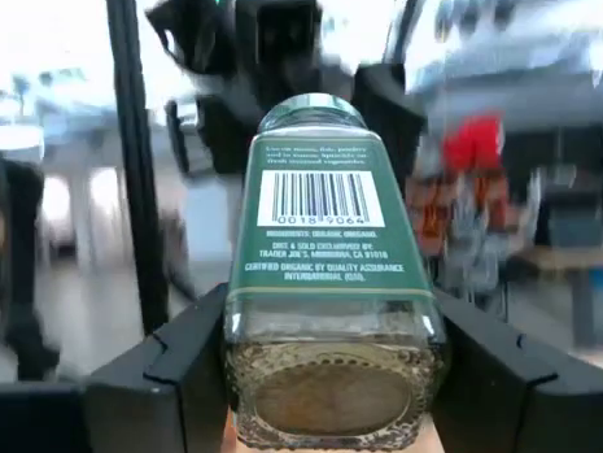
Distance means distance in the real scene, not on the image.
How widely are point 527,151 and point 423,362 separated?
15.123 feet

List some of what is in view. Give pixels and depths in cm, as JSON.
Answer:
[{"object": "jar", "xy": [326, 225], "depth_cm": 9.8}]

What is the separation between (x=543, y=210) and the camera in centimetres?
202.6

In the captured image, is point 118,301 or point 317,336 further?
point 118,301

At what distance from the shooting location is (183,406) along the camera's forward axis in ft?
0.195

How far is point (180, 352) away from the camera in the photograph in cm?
6.6

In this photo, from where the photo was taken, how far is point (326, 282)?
0.286ft

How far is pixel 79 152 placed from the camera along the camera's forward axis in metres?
3.866

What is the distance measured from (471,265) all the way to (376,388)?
2.218 metres

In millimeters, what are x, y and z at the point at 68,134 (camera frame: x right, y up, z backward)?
(-2208, 869, -3820)

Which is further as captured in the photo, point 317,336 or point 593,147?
point 593,147

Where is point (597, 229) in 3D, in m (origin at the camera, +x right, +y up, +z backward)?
(1.374, -0.013, -2.007)

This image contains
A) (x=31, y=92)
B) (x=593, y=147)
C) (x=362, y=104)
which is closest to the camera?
(x=362, y=104)

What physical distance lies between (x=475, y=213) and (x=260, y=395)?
7.259ft

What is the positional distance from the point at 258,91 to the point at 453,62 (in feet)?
14.842

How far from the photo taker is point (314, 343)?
0.079 metres

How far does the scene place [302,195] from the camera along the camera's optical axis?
4.13 inches

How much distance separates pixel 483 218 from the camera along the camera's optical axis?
6.931 ft
